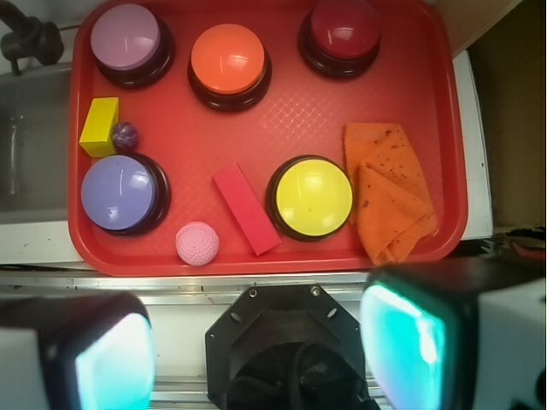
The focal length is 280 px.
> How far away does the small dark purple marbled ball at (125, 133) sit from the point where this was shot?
27.7 cm
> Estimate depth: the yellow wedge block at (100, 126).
27.5 cm
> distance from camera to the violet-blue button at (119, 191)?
26.1 cm
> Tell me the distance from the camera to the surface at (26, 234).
29.9 cm
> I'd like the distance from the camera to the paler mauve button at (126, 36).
26.7 cm
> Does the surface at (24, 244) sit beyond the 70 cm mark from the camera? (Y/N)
N
